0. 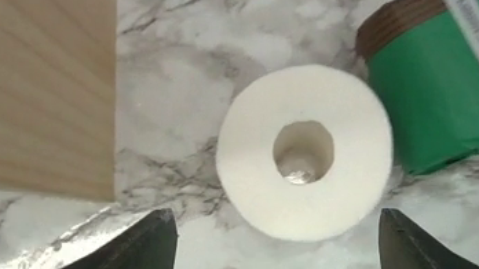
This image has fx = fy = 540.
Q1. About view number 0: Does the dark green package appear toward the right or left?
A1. right

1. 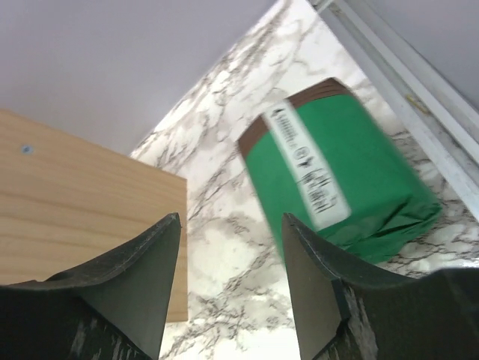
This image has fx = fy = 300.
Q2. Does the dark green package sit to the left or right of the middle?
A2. right

